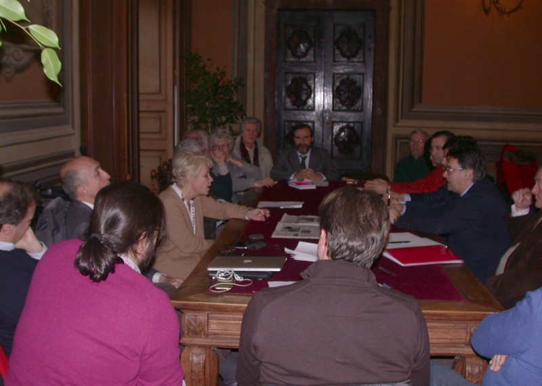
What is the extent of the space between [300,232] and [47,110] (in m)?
1.92

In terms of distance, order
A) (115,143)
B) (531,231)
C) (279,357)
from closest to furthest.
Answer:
1. (279,357)
2. (531,231)
3. (115,143)

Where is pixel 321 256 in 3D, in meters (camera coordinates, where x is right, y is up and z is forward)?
(0.14, -0.18, 1.72)

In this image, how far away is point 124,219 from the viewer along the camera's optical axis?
1.63 m

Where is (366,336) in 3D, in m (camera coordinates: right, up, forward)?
(0.23, -0.35, 1.47)

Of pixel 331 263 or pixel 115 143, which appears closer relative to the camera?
pixel 331 263

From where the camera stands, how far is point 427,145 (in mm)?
4906

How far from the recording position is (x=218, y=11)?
747cm

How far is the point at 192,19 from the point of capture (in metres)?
7.48

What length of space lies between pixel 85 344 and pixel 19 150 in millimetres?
2388

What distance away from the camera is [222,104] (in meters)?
6.87

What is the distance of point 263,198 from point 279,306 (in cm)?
269

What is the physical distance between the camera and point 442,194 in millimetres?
4230

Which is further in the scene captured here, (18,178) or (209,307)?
(18,178)

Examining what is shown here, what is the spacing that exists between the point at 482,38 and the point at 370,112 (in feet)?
5.21

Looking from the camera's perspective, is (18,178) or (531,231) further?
(18,178)

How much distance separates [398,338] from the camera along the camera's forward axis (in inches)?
58.8

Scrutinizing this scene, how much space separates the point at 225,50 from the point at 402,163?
9.15 ft

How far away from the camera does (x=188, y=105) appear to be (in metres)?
7.38

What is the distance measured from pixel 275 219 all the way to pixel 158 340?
2048mm

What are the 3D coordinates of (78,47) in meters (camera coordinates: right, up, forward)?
(-1.36, 1.03, 4.30)

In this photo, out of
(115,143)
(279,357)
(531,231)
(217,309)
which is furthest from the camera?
(115,143)

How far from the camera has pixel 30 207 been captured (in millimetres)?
2262
